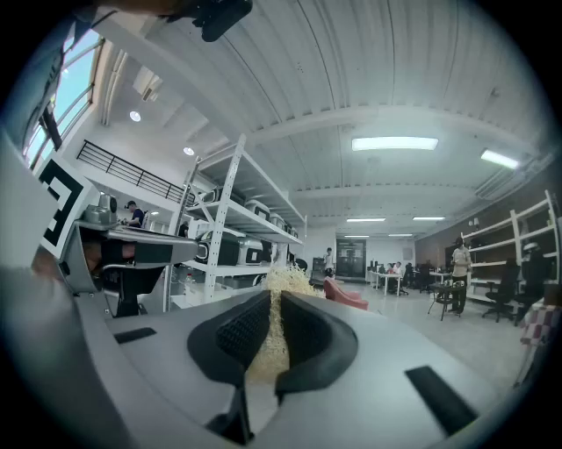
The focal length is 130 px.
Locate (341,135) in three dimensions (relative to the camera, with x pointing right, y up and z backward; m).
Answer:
(0.940, 1.339, -1.598)

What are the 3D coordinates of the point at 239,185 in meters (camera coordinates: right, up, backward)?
(-0.405, 0.464, -1.401)

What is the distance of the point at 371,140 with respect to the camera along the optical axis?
1207 mm

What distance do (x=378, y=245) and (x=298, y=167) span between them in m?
5.174

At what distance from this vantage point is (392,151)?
5.173 feet

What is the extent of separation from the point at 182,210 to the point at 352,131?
2285mm

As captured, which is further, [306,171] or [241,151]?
[306,171]

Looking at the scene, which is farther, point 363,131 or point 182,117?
point 182,117

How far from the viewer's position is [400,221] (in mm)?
4040

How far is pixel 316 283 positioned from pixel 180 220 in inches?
210.93

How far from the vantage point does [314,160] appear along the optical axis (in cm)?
223.8

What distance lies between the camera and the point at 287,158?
7.455 ft

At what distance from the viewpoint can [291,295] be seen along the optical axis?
10.5 cm

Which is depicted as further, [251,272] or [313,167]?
[313,167]

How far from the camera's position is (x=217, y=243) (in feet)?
2.365

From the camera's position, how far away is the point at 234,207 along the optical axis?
0.852m

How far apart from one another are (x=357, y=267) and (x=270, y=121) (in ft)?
20.589

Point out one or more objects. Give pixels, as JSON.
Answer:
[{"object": "sponge", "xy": [275, 324]}]
